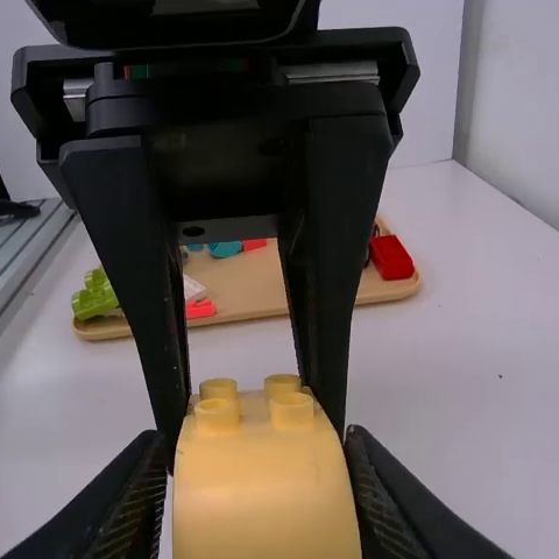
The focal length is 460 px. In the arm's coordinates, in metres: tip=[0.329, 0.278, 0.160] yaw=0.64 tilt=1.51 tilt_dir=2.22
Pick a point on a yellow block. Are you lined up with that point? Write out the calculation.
Yellow block: pixel (262, 488)
Going straight down, the gripper lands at: (252, 452)
Error right in the image ≈ 0.002 m
Error up in the image ≈ -0.014 m
Image right, in the arm's axes = (cos(yaw), sin(yaw)) = (cos(0.64), sin(0.64)) = (0.802, 0.597)
Image up, in the arm's axes = (-sin(yaw), cos(yaw)) = (-0.597, 0.802)
Move = error right × image right + error up × image up = 0.002 × (0.802, 0.597) + (-0.014) × (-0.597, 0.802) = (0.010, -0.010) m
Goal = tip + move = (0.329, 0.278) + (0.010, -0.010) = (0.339, 0.268) m
Length of the move = √(0.010² + (-0.010)²) = 0.014 m
Lined up (within 0.02 m)? 0.014 < 0.02, so yes
